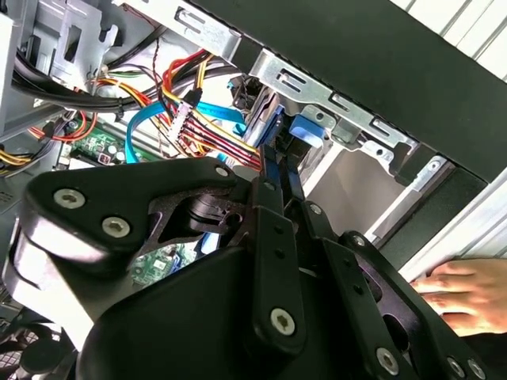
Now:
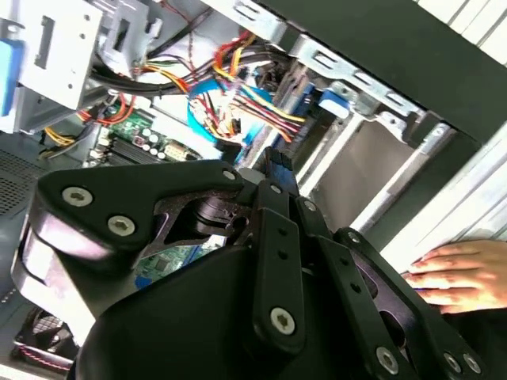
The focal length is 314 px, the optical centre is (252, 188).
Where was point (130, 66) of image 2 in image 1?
[85, 79]
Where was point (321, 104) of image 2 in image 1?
[291, 131]
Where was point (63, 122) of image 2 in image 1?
[21, 137]
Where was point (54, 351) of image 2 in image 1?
out of view
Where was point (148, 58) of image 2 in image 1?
[110, 68]
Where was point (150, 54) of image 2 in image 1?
[113, 63]
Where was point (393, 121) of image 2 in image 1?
[379, 151]
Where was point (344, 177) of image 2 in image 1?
[330, 200]
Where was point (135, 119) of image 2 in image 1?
[100, 135]
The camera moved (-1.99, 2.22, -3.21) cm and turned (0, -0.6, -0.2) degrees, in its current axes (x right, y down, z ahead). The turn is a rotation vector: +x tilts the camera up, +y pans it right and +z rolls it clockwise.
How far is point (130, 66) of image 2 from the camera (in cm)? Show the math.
Match in image 1: (85, 79)
Lens distortion: small
With the camera's turn undone = (85, 79) rotated by (0, 0.6, 0.2) degrees = (90, 79)
Parallax in x = 90 - 130 = -40 px
Pixels from centre = 90 - 252 = -162 px
Depth = (focal length * move right - pixels from centre * move ahead) / parallax = (314 * (-1.99) - (-162) * (-3.21)) / (-40) = (-624.86 - 520.02) / (-40) = -1144.88 / (-40) = 28.6 cm
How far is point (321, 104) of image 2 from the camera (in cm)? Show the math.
Match in image 1: (291, 131)
Lens distortion: small
With the camera's turn undone = (291, 131) rotated by (0, 0.6, 0.2) degrees = (295, 131)
Parallax in y = 131 - 104 = 27 px
Pixels from centre = 131 - 188 = -57 px
Depth = (focal length * move down - pixels from centre * move ahead) / parallax = (314 * 2.22 - (-57) * (-3.21)) / 27 = (697.08 - 182.97) / 27 = 514.11 / 27 = 19.0 cm
